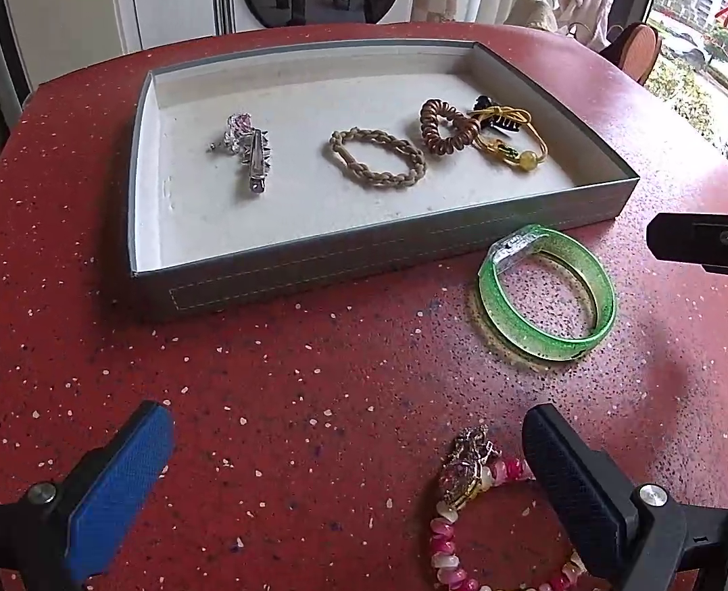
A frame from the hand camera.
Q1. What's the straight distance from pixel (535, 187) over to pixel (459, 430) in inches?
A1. About 7 in.

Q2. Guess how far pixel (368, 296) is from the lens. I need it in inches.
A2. About 8 in.

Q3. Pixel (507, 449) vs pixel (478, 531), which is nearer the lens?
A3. Pixel (478, 531).

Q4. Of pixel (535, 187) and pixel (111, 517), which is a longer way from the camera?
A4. Pixel (535, 187).

